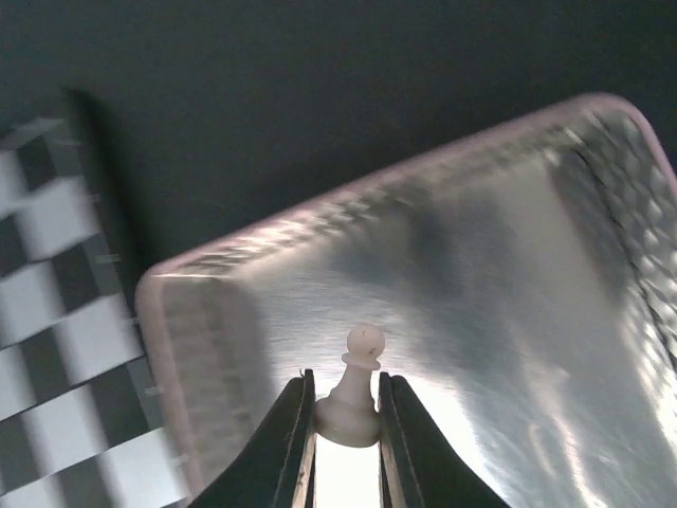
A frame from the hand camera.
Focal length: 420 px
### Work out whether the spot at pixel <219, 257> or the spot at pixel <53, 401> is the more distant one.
spot at pixel <53, 401>

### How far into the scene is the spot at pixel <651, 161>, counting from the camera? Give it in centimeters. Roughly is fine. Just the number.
15

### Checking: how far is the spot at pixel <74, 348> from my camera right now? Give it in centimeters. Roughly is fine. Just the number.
20

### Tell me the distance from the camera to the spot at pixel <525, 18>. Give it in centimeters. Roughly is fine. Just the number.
17

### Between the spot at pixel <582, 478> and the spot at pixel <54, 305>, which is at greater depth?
spot at pixel <54, 305>

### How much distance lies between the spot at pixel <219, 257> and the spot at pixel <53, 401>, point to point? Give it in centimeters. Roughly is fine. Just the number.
12

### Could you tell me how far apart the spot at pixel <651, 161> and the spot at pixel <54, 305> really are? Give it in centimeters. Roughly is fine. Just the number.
26

